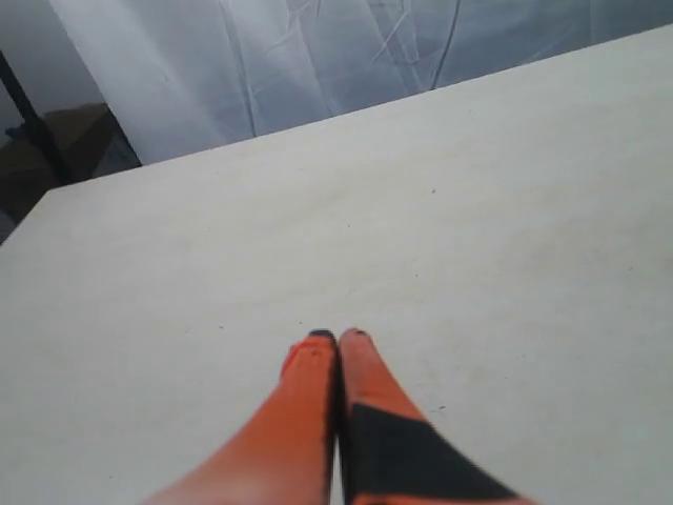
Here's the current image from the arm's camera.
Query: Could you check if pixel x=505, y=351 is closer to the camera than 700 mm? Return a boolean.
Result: True
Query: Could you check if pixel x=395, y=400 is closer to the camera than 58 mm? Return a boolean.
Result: False
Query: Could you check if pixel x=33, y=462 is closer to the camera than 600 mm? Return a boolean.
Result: True
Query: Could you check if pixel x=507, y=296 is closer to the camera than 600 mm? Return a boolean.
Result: True
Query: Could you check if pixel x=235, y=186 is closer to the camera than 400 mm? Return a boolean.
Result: False
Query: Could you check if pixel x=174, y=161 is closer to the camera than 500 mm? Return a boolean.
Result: False
